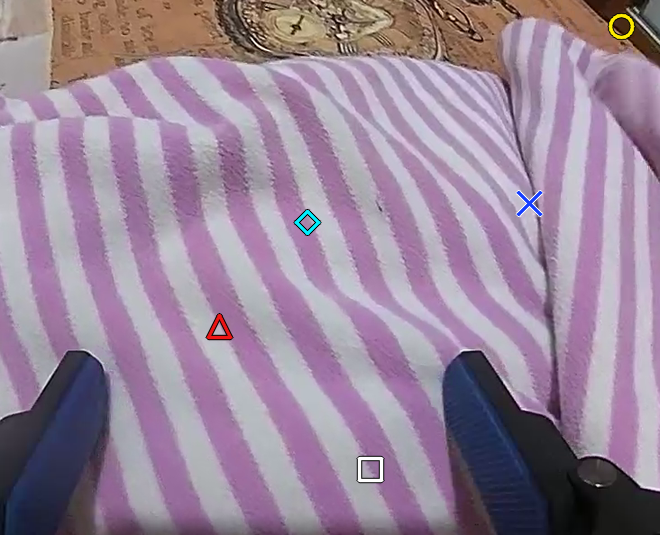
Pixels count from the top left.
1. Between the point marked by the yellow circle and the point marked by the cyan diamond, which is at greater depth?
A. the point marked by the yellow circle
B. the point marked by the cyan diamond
A. the point marked by the yellow circle
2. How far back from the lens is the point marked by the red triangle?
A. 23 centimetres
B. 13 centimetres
B. 13 centimetres
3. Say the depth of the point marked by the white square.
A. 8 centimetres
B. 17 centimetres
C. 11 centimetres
C. 11 centimetres
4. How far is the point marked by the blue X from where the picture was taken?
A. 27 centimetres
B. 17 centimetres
B. 17 centimetres
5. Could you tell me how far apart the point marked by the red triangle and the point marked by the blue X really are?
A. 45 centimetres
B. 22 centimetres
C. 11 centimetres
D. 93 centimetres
C. 11 centimetres
